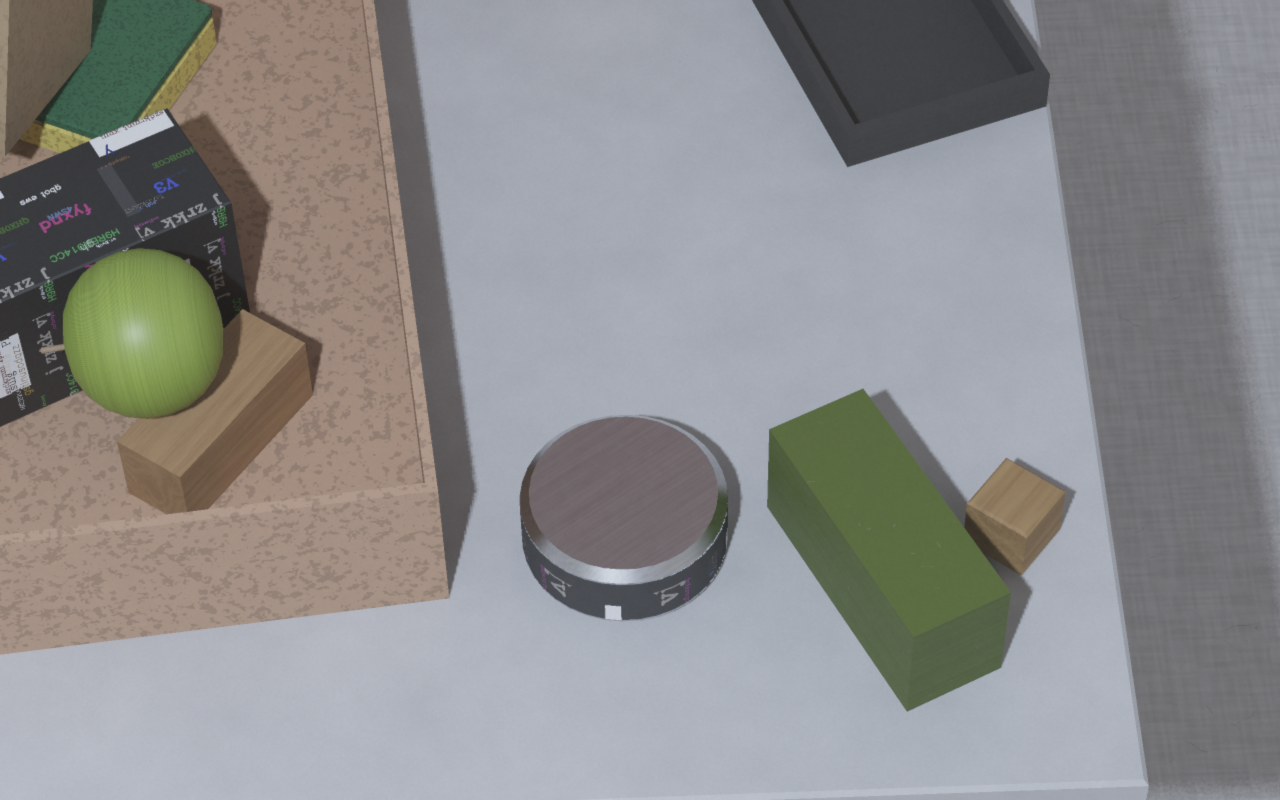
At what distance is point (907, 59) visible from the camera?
1.554 m

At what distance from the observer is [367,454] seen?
55.86 inches

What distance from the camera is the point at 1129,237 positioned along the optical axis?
2.419m

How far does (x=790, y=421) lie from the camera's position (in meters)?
1.362

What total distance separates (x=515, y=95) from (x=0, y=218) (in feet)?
0.865

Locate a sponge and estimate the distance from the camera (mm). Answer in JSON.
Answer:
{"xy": [126, 69], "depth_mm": 1523}

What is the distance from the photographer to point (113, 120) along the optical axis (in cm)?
150.4

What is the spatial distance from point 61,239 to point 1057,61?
1274 mm

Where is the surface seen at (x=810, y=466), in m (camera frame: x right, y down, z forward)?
(0.068, 0.027, 1.348)

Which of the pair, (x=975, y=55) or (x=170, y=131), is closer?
(x=170, y=131)

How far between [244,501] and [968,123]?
377mm

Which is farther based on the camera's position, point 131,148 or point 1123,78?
point 1123,78

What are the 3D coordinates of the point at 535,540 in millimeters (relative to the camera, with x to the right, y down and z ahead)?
(-42, 57, 1355)

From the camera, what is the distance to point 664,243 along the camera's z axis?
1.492m

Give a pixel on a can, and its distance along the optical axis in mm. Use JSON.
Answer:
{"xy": [624, 517], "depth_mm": 1358}

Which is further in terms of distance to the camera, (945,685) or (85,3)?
(85,3)

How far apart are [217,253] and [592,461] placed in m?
0.188

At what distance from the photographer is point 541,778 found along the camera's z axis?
4.344ft

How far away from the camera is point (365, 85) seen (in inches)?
60.97
